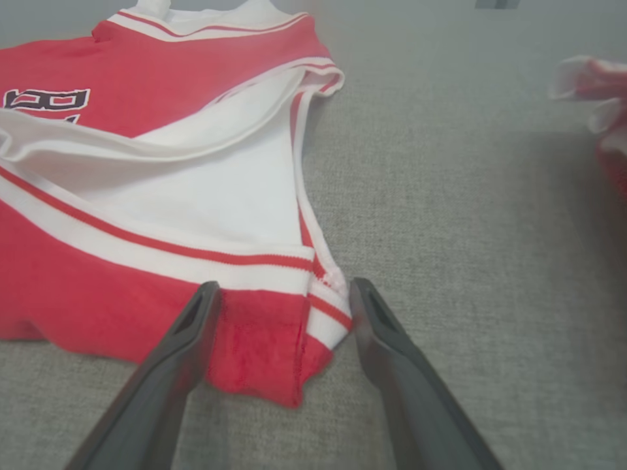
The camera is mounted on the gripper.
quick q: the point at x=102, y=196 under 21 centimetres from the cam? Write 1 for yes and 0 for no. 1
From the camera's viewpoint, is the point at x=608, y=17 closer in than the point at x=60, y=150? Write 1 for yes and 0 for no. 0
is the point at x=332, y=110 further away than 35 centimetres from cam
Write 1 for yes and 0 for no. 0
